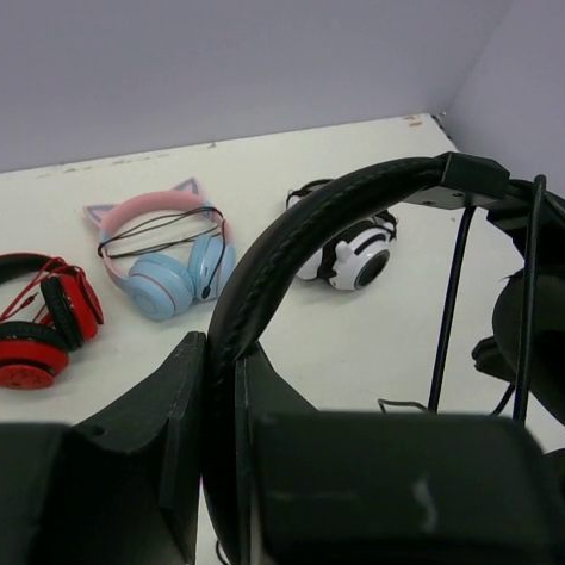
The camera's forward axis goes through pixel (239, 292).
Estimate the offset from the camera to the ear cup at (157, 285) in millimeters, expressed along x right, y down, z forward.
(-94, -7, 542)

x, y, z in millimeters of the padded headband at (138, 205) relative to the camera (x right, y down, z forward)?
(-143, -123, 665)

